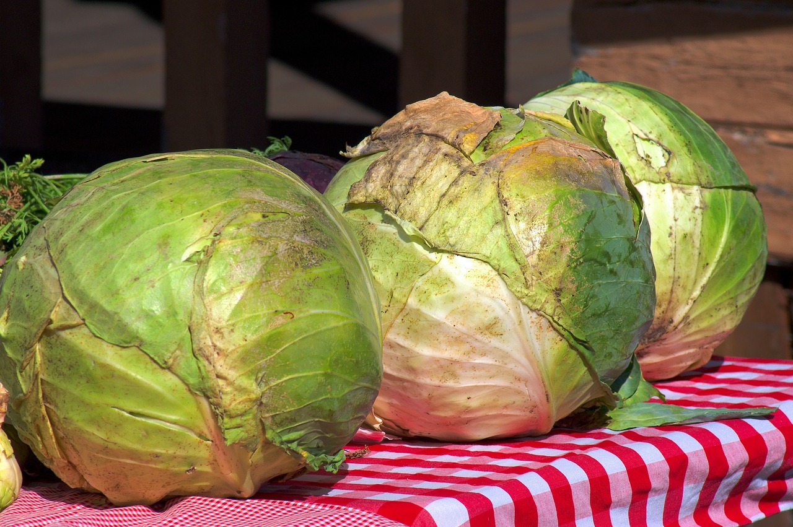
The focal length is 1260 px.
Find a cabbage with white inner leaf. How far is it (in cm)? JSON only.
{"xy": [503, 274], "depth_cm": 84.2}
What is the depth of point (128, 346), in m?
0.74
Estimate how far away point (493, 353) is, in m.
0.85
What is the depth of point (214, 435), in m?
0.75
